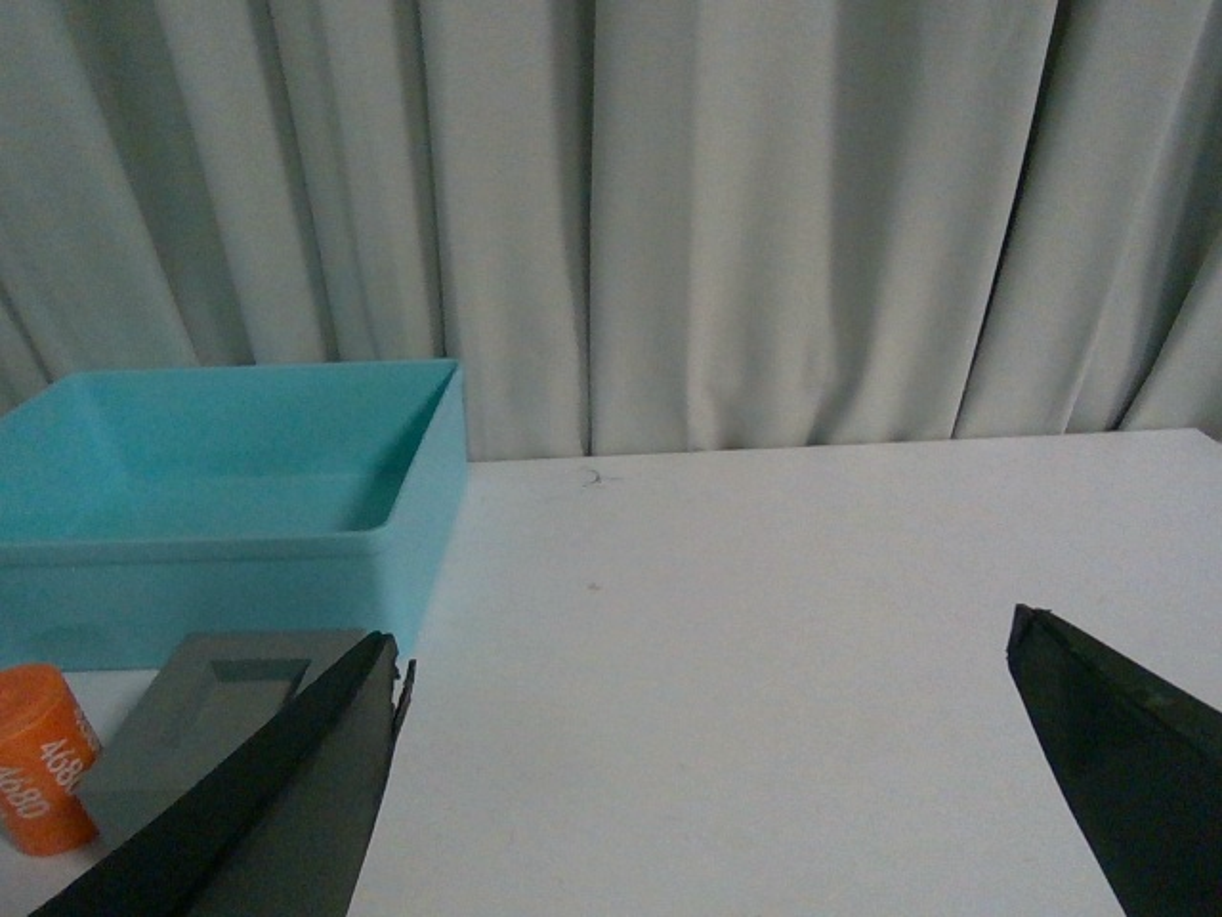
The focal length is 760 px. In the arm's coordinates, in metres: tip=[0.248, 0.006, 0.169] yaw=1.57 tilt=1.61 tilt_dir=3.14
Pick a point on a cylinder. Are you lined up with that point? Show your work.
Cylinder: pixel (37, 753)
Spot straight below the gripper: below the picture
Offset right in the picture ~ -0.270 m
Offset up in the picture ~ 0.158 m
Picture right, in the arm's axes = (cos(yaw), sin(yaw)) = (cos(1.57), sin(1.57)) = (0.001, 1.000)
Picture up, in the arm's axes = (-sin(yaw), cos(yaw)) = (-1.000, 0.001)
Move = offset right * picture right + offset up * picture up = -0.270 * (0.001, 1.000) + 0.158 * (-1.000, 0.001) = (-0.158, -0.270) m
Target = tip + move = (0.248, 0.006) + (-0.158, -0.270) = (0.090, -0.264) m
Distance to move = sqrt((-0.158)**2 + (-0.270)**2) = 0.313 m
Lined up (within 0.02 m)? 0.313 >= 0.02, so no
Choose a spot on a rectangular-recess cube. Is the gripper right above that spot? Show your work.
Rectangular-recess cube: pixel (201, 717)
Spot straight below the gripper: below the picture
Offset right in the picture ~ -0.202 m
Offset up in the picture ~ 0.173 m
Picture right, in the arm's axes = (cos(yaw), sin(yaw)) = (cos(1.57), sin(1.57)) = (0.001, 1.000)
Picture up, in the arm's axes = (-sin(yaw), cos(yaw)) = (-1.000, 0.001)
Move = offset right * picture right + offset up * picture up = -0.202 * (0.001, 1.000) + 0.173 * (-1.000, 0.001) = (-0.173, -0.202) m
Target = tip + move = (0.248, 0.006) + (-0.173, -0.202) = (0.075, -0.196) m
Distance to move = sqrt((-0.173)**2 + (-0.202)**2) = 0.266 m
Lined up (within 0.02 m)? 0.266 >= 0.02, so no
